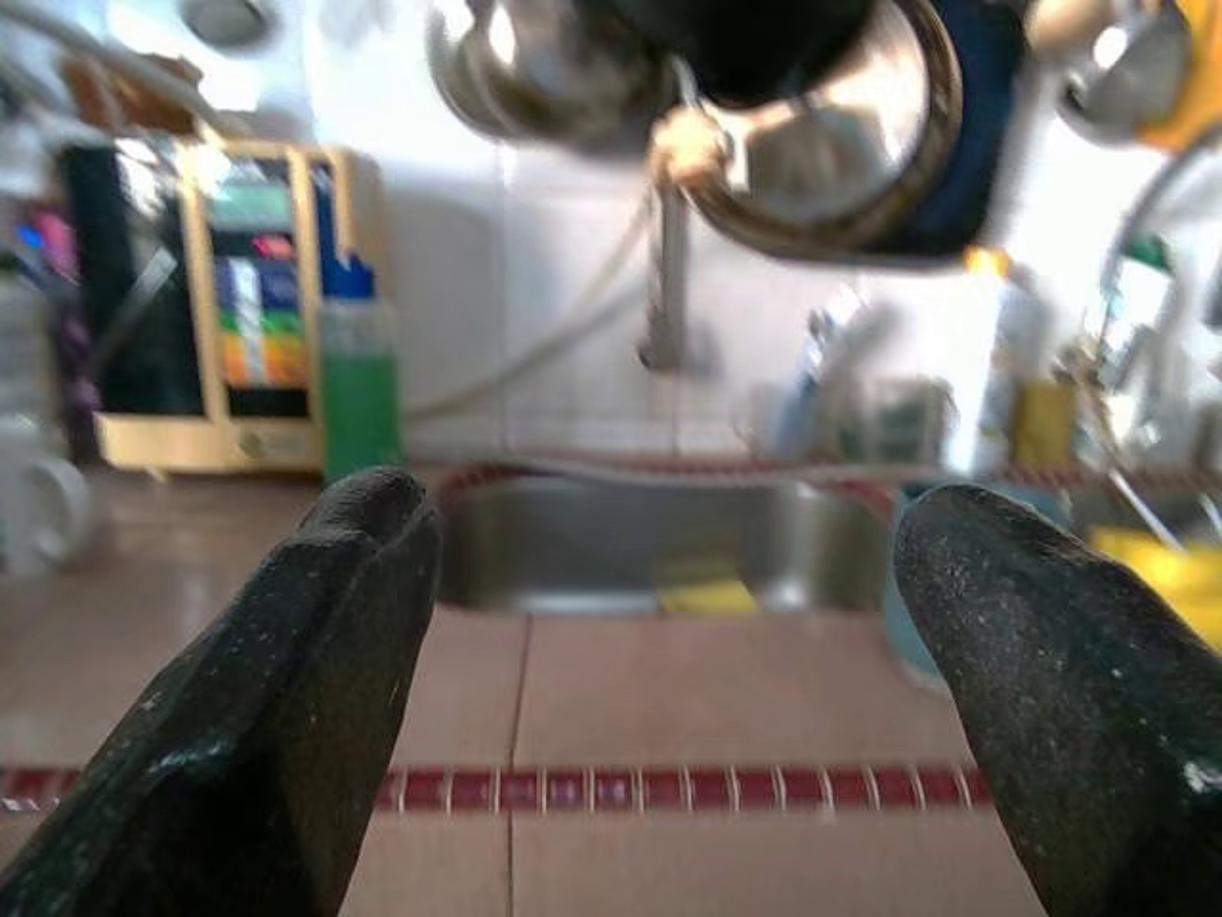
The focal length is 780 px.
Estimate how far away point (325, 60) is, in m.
0.75
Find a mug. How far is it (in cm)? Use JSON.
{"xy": [44, 491], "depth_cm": 48.5}
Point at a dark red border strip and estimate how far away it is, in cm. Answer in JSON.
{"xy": [787, 788], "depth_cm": 31.5}
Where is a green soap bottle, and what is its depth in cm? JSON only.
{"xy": [358, 319], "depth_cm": 56.5}
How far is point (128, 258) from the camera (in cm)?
62.1
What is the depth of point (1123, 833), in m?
0.06
